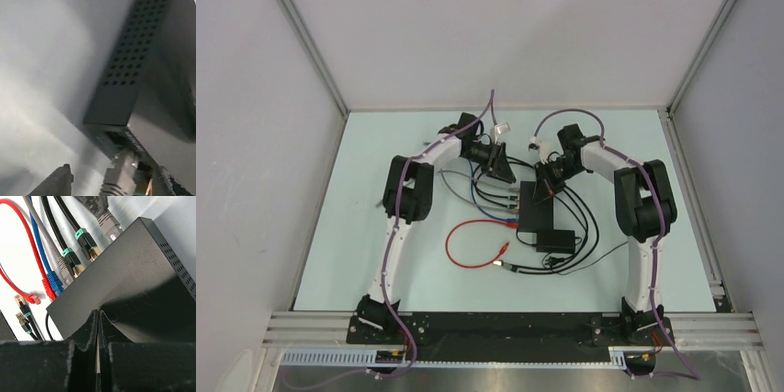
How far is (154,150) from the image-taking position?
177 millimetres

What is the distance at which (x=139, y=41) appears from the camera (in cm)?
18.5

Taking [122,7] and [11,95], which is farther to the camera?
[122,7]

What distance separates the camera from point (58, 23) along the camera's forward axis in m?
0.162

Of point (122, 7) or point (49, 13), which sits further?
point (122, 7)

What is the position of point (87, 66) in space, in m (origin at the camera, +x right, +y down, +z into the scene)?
(-0.005, -0.015, 0.178)

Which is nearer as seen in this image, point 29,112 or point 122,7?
point 29,112

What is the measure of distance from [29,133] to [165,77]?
78mm

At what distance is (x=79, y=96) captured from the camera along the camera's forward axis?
173 mm

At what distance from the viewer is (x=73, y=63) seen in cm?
17.0

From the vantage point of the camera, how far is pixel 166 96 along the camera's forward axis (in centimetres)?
18.7

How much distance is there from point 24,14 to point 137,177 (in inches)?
3.95

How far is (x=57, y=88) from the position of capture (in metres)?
0.161

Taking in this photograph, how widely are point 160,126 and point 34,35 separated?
0.077 m

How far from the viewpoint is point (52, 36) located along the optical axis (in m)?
0.159

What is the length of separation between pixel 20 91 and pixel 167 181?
0.067 meters

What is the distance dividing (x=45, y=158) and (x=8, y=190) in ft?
0.072

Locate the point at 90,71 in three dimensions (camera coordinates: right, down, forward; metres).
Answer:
(-0.003, -0.013, 0.179)

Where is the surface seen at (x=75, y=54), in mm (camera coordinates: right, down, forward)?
(-11, -20, 171)

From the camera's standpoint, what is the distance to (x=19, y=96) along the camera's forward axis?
144 millimetres
